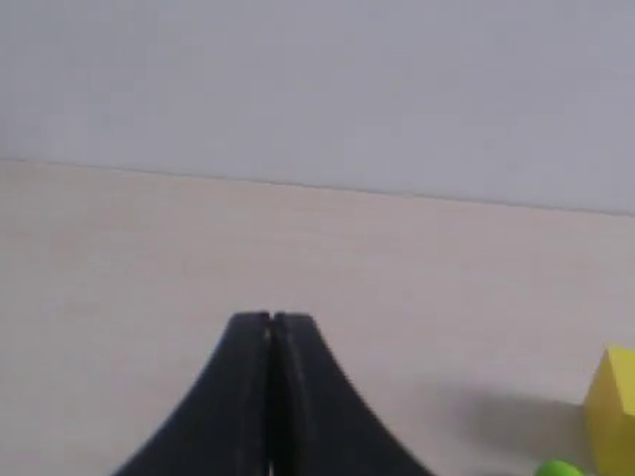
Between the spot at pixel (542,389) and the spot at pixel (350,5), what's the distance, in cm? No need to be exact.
roughly 34cm
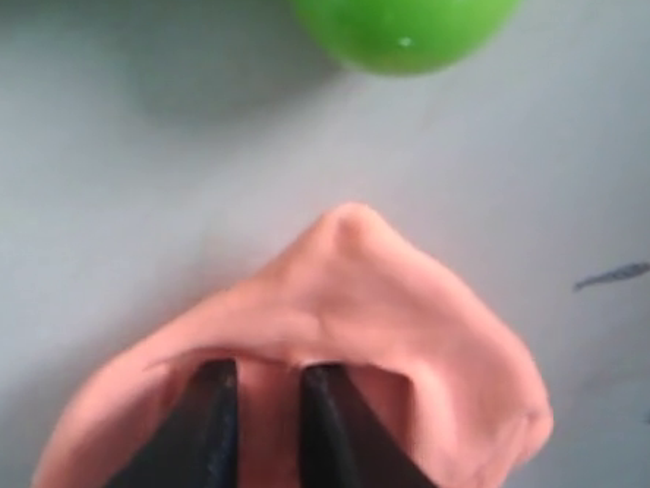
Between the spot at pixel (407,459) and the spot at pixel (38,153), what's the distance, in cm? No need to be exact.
roughly 7cm
